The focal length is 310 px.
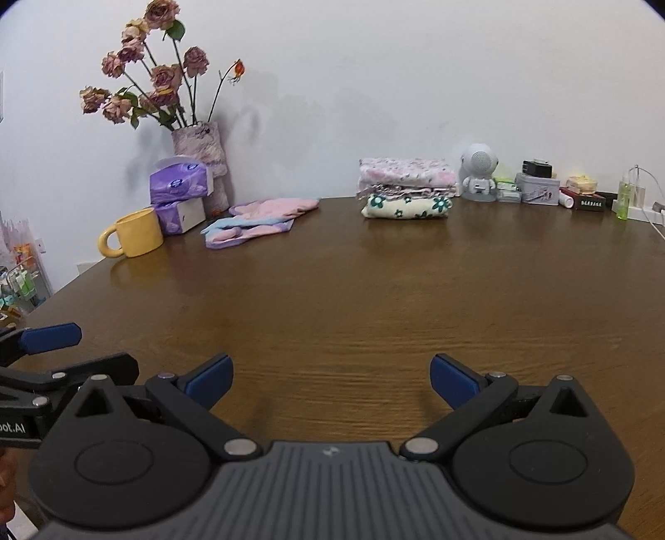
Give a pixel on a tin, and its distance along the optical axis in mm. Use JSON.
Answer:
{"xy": [538, 188], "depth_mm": 576}

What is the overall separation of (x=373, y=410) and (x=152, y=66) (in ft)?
3.319

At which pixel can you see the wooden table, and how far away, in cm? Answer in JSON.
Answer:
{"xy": [333, 291], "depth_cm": 33.4}

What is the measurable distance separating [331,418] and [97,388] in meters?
0.150

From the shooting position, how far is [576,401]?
0.061m

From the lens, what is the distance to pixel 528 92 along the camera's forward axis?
0.535 m

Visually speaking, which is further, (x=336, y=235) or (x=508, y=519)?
(x=336, y=235)

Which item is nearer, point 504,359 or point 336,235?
point 504,359

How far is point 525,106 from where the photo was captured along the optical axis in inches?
21.87

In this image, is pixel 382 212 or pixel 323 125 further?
pixel 323 125

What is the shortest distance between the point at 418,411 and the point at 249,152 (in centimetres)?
75.6

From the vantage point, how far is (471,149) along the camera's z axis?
0.596 m

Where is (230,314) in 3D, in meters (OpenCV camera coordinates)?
(-0.106, 0.034, 0.310)

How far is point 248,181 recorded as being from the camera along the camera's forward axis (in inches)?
30.80

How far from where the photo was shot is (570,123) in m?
0.537

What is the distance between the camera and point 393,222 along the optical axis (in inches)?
20.61

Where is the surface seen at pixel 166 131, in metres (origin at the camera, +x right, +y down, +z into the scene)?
(-0.494, -0.450, 0.751)

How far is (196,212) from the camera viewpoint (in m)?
0.649

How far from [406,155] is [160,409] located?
733 millimetres
